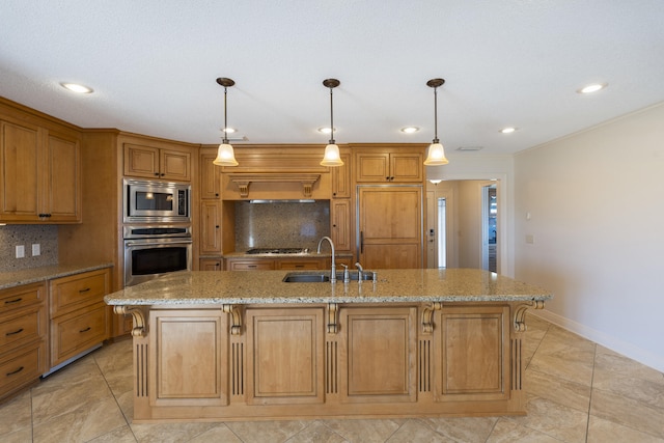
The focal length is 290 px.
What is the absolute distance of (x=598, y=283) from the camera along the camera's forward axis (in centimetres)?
312

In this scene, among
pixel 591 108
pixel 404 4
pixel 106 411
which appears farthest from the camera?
pixel 591 108

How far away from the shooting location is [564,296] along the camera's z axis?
139 inches

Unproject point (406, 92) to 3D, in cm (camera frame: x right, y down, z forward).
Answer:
(59, -103, 232)

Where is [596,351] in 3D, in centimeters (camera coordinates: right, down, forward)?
(267, 131, 293)

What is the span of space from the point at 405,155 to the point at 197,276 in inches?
113

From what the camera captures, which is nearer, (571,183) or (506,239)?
(571,183)

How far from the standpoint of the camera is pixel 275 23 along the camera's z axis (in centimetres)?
151

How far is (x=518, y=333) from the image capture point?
6.31ft

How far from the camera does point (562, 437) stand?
178 centimetres

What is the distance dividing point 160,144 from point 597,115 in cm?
471

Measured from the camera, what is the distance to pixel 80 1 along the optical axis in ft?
4.46

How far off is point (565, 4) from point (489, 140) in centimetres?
244

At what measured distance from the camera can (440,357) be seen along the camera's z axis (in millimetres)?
1932

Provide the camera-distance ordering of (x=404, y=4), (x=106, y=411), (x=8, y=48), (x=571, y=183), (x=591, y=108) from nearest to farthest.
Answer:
(x=404, y=4), (x=8, y=48), (x=106, y=411), (x=591, y=108), (x=571, y=183)

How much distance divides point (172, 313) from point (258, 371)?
26.6 inches

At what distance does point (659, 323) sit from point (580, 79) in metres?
2.28

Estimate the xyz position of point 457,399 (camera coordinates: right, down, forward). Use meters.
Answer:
(0.84, 1.19, 1.93)

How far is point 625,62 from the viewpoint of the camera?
188 centimetres

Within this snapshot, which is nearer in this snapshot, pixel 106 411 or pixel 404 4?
pixel 404 4

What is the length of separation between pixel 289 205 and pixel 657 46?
3.76 m

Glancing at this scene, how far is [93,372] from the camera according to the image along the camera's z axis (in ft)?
8.43
